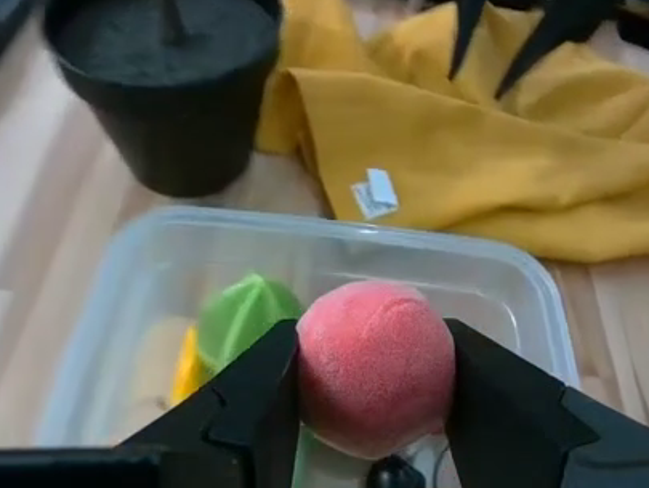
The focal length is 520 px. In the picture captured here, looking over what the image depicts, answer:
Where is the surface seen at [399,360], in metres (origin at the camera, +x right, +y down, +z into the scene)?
(0.013, 0.019, 0.086)

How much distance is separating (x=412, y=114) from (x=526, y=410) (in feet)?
0.933

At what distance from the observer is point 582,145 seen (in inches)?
13.42

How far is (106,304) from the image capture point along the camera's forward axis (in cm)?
18.7

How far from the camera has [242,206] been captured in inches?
12.59

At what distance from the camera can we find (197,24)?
0.280m

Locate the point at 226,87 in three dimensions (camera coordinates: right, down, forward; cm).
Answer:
(-4.6, -7.3, 24.6)

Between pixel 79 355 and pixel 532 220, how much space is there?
250 millimetres

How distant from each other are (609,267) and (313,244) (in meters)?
0.202

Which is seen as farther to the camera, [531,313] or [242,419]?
[531,313]

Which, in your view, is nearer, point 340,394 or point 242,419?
point 242,419

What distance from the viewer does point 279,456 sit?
7.8cm

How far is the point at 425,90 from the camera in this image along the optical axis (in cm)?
33.8

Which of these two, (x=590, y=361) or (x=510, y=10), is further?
(x=510, y=10)

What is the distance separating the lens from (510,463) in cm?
7.1

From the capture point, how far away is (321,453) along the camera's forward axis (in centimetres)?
23.4

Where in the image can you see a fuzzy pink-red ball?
(374, 361)

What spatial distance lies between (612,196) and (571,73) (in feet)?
0.391
